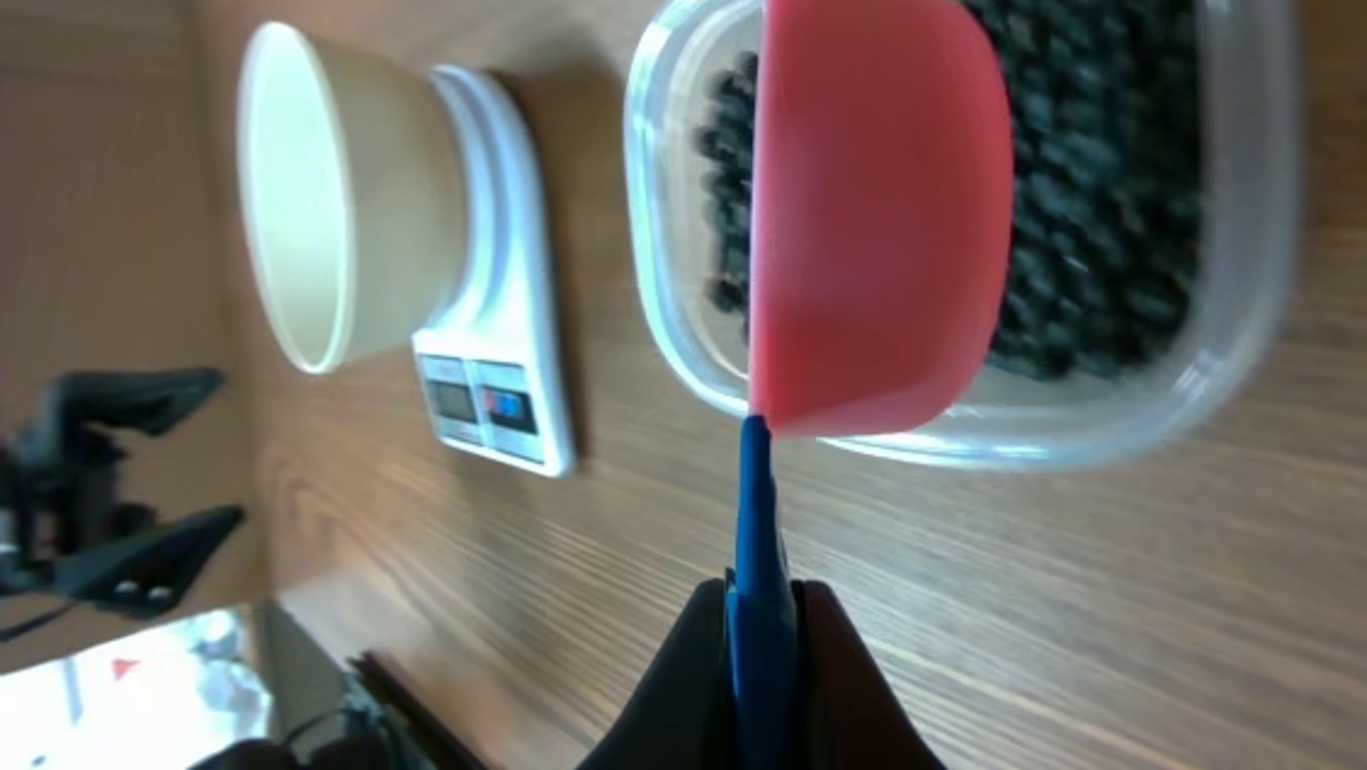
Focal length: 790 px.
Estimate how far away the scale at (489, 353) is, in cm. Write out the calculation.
Actual size: about 21.5 cm
Edge pixels: (454, 67), (501, 460)
Size in the image = sqrt((501 - 454)^2 + (460 - 67)^2) = 396 px
Distance = focal length * actual size / size in the image = 790 * 21.5 / 396 = 42.9 cm
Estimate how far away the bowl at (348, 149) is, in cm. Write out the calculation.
Actual size: about 13.8 cm
Edge pixels: (339, 45), (369, 352)
Size in the image = sqrt((369 - 339)^2 + (352 - 45)^2) = 308 px
Distance = focal length * actual size / size in the image = 790 * 13.8 / 308 = 35.4 cm
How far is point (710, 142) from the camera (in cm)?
22.8
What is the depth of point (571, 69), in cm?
37.7
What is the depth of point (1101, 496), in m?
0.218
